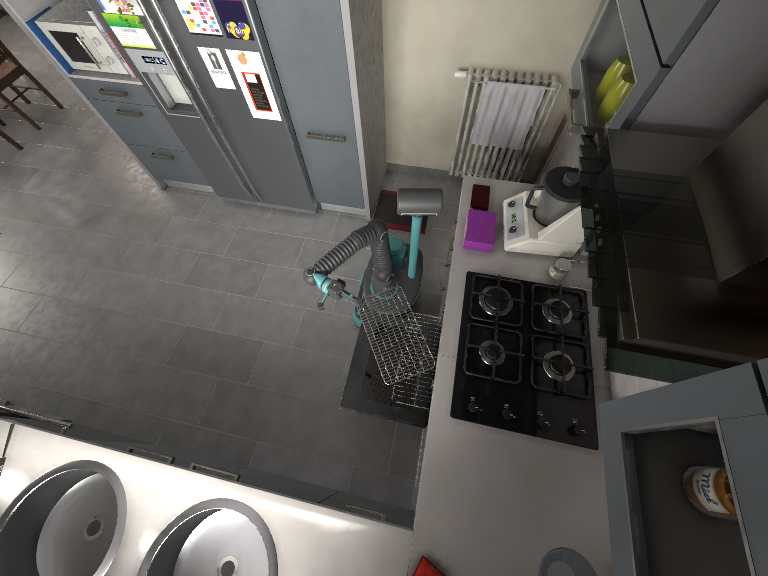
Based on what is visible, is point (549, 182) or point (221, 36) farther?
point (221, 36)

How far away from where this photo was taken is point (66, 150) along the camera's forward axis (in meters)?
3.312

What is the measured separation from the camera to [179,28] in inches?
64.67

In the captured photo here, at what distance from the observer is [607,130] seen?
2.362 ft

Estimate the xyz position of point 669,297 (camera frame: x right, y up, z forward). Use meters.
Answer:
(0.464, -0.015, 0.528)

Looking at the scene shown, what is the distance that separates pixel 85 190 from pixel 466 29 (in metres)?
3.521

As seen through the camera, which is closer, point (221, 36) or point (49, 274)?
point (221, 36)

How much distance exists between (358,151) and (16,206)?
10.826 feet

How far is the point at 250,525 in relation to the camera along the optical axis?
3.835 ft

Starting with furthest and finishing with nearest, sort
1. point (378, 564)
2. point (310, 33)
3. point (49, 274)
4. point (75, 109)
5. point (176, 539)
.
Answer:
point (75, 109) → point (49, 274) → point (310, 33) → point (176, 539) → point (378, 564)

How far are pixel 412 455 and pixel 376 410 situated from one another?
440mm

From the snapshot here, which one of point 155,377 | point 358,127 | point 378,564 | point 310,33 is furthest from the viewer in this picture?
point 155,377

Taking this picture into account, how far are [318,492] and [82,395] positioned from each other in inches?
72.08

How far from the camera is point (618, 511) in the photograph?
54.9cm

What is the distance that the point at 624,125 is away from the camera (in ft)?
2.509

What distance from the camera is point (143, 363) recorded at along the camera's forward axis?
2.244 meters

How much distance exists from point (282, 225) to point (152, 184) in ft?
4.606

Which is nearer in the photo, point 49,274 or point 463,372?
point 463,372

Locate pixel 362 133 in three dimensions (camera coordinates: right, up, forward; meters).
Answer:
(-0.134, 0.962, 2.025)

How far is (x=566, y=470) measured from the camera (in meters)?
1.090

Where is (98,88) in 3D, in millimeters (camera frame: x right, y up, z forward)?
(-1883, 1315, 2143)

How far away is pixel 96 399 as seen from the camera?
2.139 m

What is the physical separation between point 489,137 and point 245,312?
217.3 cm
